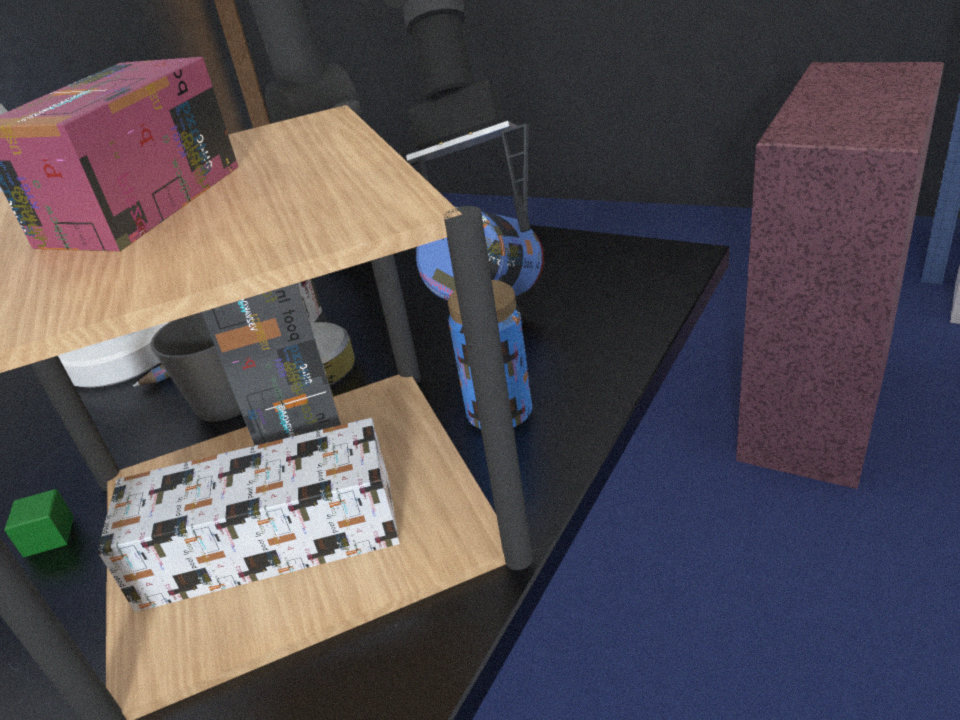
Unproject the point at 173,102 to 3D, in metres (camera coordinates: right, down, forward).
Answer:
(-0.186, -0.157, 0.474)

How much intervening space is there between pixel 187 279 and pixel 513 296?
11.78 inches

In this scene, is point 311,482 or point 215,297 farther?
point 311,482

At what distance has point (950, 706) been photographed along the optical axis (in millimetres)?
1380

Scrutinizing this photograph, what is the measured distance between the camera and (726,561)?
1.70 metres

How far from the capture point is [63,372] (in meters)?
0.64

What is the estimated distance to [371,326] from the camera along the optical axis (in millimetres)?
881

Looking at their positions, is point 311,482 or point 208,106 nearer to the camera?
point 208,106

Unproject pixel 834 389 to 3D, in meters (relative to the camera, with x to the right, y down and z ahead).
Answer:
(0.773, 0.064, 1.699)

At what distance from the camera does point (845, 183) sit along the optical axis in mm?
1448

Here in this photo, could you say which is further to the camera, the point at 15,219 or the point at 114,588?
the point at 114,588

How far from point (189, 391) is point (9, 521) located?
0.18m

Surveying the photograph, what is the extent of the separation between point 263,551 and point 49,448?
345mm

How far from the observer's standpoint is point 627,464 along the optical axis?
199.3 centimetres

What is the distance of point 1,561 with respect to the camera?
41.1 centimetres

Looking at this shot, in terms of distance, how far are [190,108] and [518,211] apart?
1.184 feet

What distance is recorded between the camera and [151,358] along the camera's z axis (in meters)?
0.86

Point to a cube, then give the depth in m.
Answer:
[39, 523], 0.636 m
